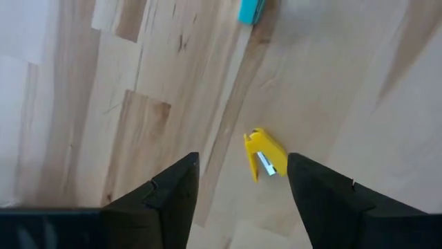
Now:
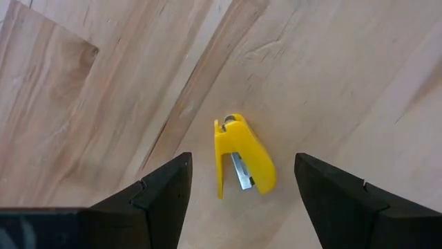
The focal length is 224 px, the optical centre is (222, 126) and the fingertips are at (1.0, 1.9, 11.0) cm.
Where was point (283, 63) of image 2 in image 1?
[281, 90]
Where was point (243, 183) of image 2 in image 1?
[269, 171]
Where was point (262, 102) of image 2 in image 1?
[273, 116]
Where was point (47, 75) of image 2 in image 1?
[146, 126]
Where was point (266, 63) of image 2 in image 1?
[270, 92]
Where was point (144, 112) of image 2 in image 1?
[202, 136]
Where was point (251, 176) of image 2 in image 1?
[273, 166]
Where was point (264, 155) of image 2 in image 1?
[278, 151]
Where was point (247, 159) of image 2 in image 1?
[268, 155]
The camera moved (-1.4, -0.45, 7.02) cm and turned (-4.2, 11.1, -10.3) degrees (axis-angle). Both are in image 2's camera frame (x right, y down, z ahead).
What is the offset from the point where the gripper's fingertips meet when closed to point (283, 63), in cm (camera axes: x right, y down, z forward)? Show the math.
Match in image 1: (281, 90)
Lens distortion: small
Corrected for the turn = (281, 90) rotated by (4.2, -11.1, 10.3) degrees = (244, 82)
Disparity in x = 244 - 283 = -39 px
Pixels from centre = 244 - 222 = 22 px
Depth = (focal length × move right - pixels from centre × move ahead) / disparity = (224 × (-1.4) - 22 × 7.02) / (-39) = (-313.6 - 154.44) / (-39) = -468.04 / (-39) = 12.0 cm
Right of the camera = (x - centre x) × depth / focal length = (283 - 222) × 12.0 / 224 = 3.3 cm
Down from the camera = (y - centre y) × depth / focal length = (63 - 126) × 12.0 / 224 = -3.4 cm
From the fingertips = (right, down, depth) - fingertips = (3.3, -3.4, 12.0) - (1.0, 1.9, 11.0) = (2.3, -5.3, 1.0) cm
Between the fingers? no
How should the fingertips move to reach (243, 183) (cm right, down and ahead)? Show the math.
Match in image 1: (269, 171)
Lens distortion: small
Corrected for the turn = (269, 171) rotated by (4.2, -11.1, 10.3) degrees = (218, 157)
Disparity in y = 157 - 183 = -26 px
Pixels from centre = 157 - 126 = 31 px
Depth = (focal length × move down - pixels from centre × move ahead) / disparity = (224 × (-0.45) - 31 × 7.02) / (-26) = (-100.8 - 217.62) / (-26) = -318.42 / (-26) = 12.2 cm
Right of the camera = (x - centre x) × depth / focal length = (243 - 222) × 12.2 / 224 = 1.1 cm
Down from the camera = (y - centre y) × depth / focal length = (183 - 126) × 12.2 / 224 = 3.1 cm
From the fingertips = (right, down, depth) - fingertips = (1.1, 3.1, 12.2) - (1.0, 1.9, 11.0) = (0.1, 1.2, 1.2) cm
Between the fingers? maybe
